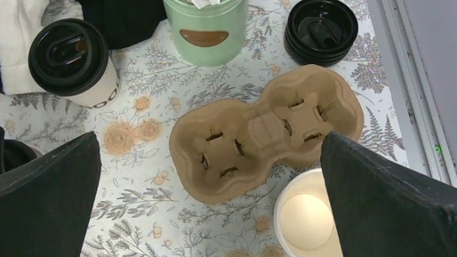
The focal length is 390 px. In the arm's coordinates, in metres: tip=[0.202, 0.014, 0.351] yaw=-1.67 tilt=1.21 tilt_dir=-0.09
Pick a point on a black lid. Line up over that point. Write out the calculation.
Black lid: pixel (68, 58)
Where the gripper would land: (221, 194)
Offset right in the picture ≈ -0.164 m
Offset up in the picture ≈ 0.142 m
Picture right, in the arm's axes = (cos(yaw), sin(yaw)) = (cos(-1.67), sin(-1.67)) = (-0.099, -0.995)
Picture up, in the arm's axes = (-sin(yaw), cos(yaw)) = (0.995, -0.099)
Move = offset right × picture right + offset up × picture up = -0.164 × (-0.099, -0.995) + 0.142 × (0.995, -0.099) = (0.158, 0.149) m
Goal = tip + move = (0.202, 0.014) + (0.158, 0.149) = (0.360, 0.163) m
Distance to move = √(0.158² + 0.149²) = 0.217 m
Lined up before moving (within 0.02 m)? 0.217 ≥ 0.02, so no
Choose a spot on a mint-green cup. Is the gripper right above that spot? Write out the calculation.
Mint-green cup: pixel (209, 28)
Where the gripper would land: (221, 194)
Offset right in the picture ≈ -0.011 m
Offset up in the picture ≈ 0.181 m
Picture right, in the arm's axes = (cos(yaw), sin(yaw)) = (cos(-1.67), sin(-1.67)) = (-0.099, -0.995)
Picture up, in the arm's axes = (-sin(yaw), cos(yaw)) = (0.995, -0.099)
Move = offset right × picture right + offset up × picture up = -0.011 × (-0.099, -0.995) + 0.181 × (0.995, -0.099) = (0.181, -0.007) m
Goal = tip + move = (0.202, 0.014) + (0.181, -0.007) = (0.383, 0.007) m
Distance to move = √(0.181² + (-0.007)²) = 0.181 m
Lined up (within 0.02 m)? 0.181 ≥ 0.02, so no
